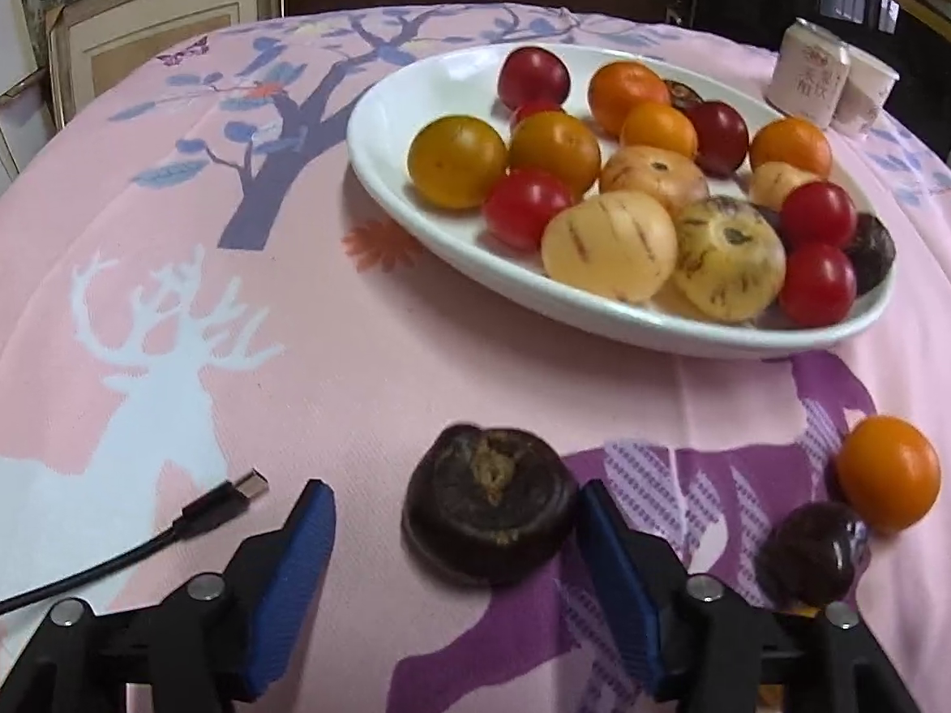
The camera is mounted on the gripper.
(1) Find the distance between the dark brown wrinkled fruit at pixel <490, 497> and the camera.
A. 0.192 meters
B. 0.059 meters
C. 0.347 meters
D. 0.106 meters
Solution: D. 0.106 meters
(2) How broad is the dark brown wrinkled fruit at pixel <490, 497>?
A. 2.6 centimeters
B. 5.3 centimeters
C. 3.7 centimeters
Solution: C. 3.7 centimeters
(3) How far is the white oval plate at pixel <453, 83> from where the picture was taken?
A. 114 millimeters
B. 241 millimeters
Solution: B. 241 millimeters
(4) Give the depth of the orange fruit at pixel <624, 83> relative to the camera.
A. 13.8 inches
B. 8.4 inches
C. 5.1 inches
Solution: B. 8.4 inches
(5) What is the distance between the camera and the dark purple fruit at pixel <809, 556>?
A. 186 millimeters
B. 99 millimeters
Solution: B. 99 millimeters
